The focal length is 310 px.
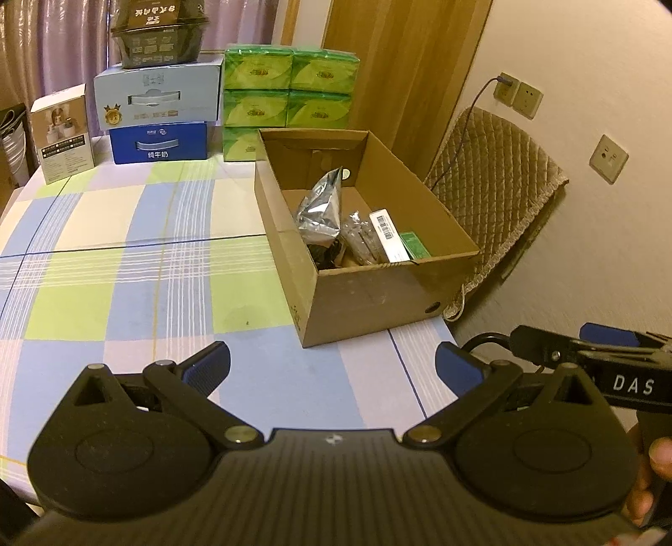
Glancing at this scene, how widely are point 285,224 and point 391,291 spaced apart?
14.0 cm

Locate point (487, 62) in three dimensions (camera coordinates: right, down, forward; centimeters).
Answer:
(48.7, -65.3, 74.6)

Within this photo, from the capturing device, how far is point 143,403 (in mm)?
77

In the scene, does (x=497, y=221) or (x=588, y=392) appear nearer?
(x=588, y=392)

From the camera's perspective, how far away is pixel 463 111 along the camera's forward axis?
2.731 feet

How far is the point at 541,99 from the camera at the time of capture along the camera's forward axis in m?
0.61

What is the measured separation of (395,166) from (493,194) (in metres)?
0.44

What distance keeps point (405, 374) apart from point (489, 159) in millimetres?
697

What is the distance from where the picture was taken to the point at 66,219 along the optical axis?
42.0 cm

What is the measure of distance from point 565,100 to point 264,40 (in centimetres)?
131.6

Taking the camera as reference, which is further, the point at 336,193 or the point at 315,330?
the point at 336,193

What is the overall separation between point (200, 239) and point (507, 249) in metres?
0.71

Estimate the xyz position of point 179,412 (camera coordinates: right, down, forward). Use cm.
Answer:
(-3.9, 3.6, 6.6)

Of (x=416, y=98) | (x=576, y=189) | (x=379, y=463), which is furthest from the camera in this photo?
(x=416, y=98)

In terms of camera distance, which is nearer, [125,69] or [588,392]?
[588,392]

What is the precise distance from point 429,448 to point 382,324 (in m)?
0.34

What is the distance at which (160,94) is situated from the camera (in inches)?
18.93

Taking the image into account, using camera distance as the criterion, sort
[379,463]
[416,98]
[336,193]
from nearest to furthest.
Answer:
[379,463] → [336,193] → [416,98]

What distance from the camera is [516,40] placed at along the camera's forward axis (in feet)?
2.02

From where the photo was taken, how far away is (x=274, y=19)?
112.9 cm

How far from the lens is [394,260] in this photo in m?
0.39

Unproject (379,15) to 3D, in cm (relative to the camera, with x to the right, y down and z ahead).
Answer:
(12.3, -67.5, 63.0)

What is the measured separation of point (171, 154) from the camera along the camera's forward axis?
58.5 centimetres
